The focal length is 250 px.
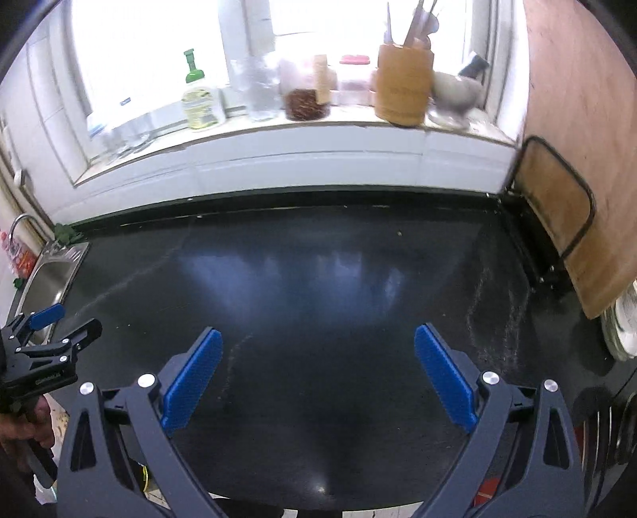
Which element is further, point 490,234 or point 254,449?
point 490,234

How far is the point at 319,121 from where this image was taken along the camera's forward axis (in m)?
0.354

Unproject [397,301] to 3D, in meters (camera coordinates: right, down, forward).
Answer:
(0.114, 0.059, 0.345)

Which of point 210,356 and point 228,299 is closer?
point 210,356

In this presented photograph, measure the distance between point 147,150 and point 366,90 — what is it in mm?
460

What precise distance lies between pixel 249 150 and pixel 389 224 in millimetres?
292

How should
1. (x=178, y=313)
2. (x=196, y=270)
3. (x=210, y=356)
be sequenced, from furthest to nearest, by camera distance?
(x=196, y=270)
(x=178, y=313)
(x=210, y=356)

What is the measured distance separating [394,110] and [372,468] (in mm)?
505

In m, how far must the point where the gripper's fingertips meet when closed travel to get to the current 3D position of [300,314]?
0.219

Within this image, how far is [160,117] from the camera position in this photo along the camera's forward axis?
1.260ft

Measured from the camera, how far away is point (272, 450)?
0.228m

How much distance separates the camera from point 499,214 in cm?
43.5

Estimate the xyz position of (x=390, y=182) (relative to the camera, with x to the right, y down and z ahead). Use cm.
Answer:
(13.6, -15.3, 44.3)

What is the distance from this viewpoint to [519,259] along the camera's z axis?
37.2cm

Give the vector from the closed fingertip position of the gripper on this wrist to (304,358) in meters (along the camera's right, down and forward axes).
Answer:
(-0.022, 0.091, 0.174)

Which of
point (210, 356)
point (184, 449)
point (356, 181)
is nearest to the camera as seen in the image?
point (210, 356)

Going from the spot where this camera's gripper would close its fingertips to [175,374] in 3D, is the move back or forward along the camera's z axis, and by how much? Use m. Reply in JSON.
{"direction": "back", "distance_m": 0.059}

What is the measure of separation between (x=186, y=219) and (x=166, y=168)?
0.419ft

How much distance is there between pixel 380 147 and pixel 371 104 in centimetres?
9.0

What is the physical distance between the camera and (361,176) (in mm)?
436

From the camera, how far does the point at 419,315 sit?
329 mm

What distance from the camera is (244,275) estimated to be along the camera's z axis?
1.269 ft

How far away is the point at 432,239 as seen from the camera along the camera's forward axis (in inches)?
16.24

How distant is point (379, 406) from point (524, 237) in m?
0.448

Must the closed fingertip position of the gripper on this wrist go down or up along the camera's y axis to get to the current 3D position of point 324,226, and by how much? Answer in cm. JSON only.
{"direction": "up", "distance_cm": 10.1}

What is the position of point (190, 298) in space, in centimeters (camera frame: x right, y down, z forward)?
(-21.7, 6.2, 36.5)

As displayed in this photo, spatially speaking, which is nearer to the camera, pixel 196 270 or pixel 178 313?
pixel 178 313
